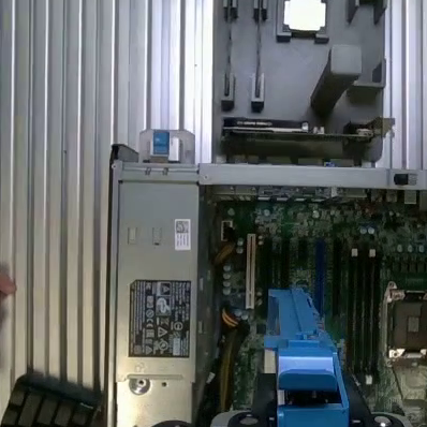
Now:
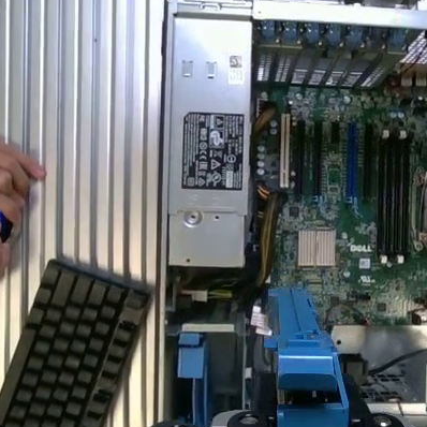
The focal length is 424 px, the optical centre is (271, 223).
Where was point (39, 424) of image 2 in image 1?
out of view
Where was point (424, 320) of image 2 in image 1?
out of view
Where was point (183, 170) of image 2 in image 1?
[130, 338]
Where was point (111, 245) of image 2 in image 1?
[80, 358]
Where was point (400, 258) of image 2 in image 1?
[369, 378]
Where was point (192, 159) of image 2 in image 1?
[139, 327]
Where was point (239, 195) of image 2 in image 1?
[187, 363]
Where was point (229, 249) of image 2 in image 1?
[176, 415]
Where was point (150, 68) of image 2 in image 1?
hidden
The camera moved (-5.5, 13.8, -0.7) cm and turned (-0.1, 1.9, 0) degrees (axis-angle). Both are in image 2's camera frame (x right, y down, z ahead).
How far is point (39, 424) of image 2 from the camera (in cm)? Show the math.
Match in image 1: out of view, so can't triangulate
Depth ~ 46.6 cm
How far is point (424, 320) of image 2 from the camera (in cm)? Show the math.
Match in image 1: out of view, so can't triangulate
Depth ~ 51.5 cm
